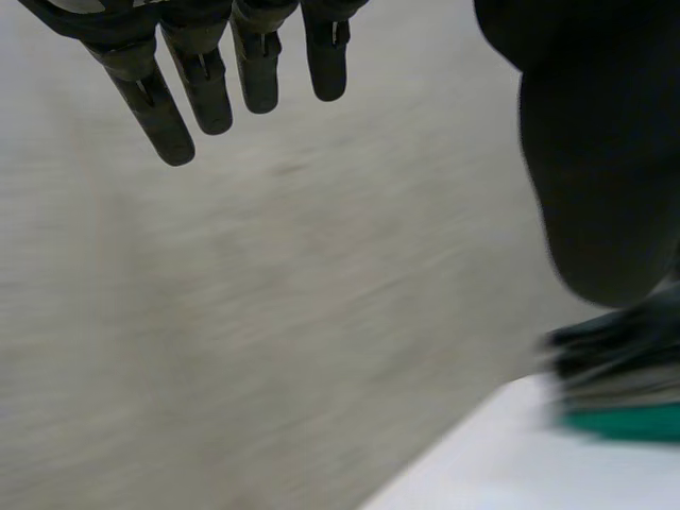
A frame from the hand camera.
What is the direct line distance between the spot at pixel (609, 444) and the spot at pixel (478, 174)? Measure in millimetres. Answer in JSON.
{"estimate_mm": 737}

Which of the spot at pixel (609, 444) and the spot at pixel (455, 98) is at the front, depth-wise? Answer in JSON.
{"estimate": "spot at pixel (609, 444)"}

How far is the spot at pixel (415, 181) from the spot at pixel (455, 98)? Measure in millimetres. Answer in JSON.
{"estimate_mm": 353}

